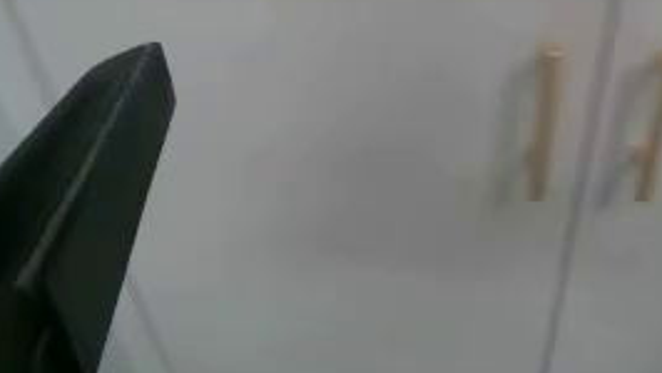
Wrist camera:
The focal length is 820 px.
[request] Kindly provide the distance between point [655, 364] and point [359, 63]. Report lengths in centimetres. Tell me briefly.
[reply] As the crow flies, point [655, 364] to point [359, 63] is 52.4 centimetres.
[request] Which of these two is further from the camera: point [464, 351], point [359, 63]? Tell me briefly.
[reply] Comparing point [359, 63] and point [464, 351], the more distant object is point [464, 351].
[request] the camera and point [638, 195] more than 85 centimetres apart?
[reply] no
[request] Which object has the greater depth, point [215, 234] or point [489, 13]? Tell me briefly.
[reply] Of point [215, 234] and point [489, 13], the camera is farther from point [215, 234].
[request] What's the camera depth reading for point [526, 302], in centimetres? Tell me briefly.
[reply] Point [526, 302] has a depth from the camera of 75.2 centimetres.
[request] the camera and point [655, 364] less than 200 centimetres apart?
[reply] yes
